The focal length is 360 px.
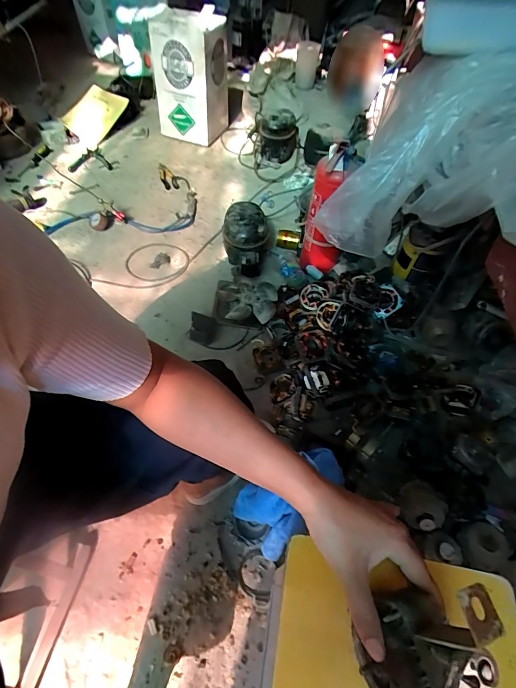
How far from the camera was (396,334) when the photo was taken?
1109 millimetres

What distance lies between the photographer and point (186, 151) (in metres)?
1.561

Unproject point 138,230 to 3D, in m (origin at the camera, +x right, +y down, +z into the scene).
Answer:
(-0.432, -0.410, 1.302)

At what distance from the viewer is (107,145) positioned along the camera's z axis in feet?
5.240

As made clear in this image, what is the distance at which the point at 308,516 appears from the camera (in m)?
0.329

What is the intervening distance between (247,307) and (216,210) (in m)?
0.564

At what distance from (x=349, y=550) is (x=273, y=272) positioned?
973 millimetres

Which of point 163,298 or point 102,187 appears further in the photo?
point 102,187

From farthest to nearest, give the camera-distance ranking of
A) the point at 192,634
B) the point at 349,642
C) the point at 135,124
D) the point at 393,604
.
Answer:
the point at 135,124
the point at 192,634
the point at 349,642
the point at 393,604

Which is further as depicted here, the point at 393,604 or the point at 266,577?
the point at 266,577

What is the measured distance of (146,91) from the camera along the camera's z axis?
5.577 ft

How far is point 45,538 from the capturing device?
18.11 inches

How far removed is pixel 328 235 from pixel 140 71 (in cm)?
170.8

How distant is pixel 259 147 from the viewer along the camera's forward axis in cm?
153.0

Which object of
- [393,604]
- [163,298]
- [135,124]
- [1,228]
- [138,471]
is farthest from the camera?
[135,124]

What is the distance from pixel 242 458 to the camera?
353 mm

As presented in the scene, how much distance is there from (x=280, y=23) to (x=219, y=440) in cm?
222.9

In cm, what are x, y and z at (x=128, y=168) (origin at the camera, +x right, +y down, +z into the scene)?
(-55.4, -74.9, 153.8)

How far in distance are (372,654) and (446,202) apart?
0.521 metres

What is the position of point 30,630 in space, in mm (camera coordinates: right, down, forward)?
(-439, 552, 695)

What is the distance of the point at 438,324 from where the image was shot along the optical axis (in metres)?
1.027

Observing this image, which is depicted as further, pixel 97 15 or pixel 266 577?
pixel 97 15

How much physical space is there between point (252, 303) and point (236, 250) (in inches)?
8.05
